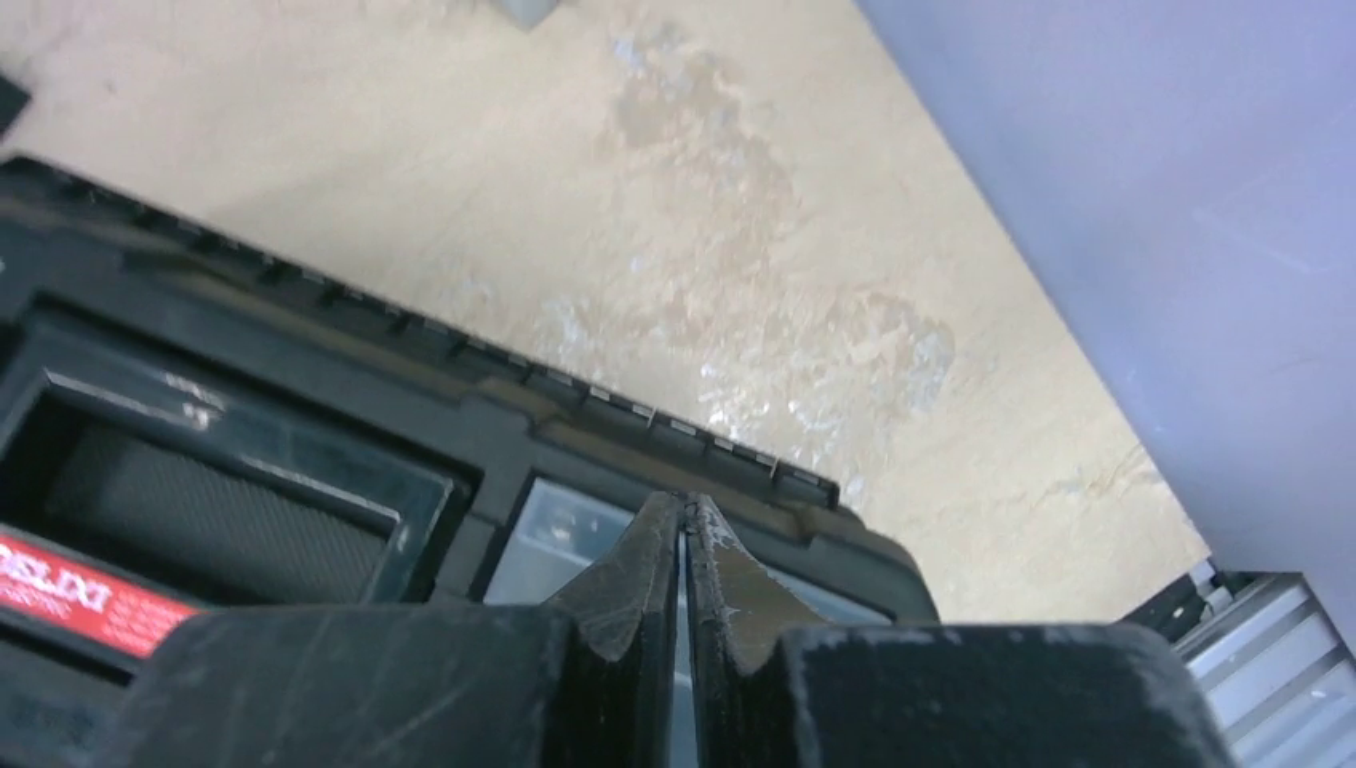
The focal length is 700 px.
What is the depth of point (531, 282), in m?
0.402
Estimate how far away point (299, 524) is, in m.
0.179
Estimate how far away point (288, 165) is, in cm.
40.1
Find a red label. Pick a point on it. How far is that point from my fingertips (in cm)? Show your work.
Where the fingertips would meet: at (681, 516), depth ~ 14.8 cm
Red label: at (53, 591), depth ~ 16.6 cm
Forward = object depth - fingertip depth = 16.6 - 14.8 = 1.8 cm
Right of the fingertips ~ -15.2 cm
Down from the fingertips ~ 2.2 cm
Total distance = sqrt(forward**2 + right**2 + down**2) = sqrt(1.8**2 + (-15.2)**2 + 2.2**2) = 15.5 cm
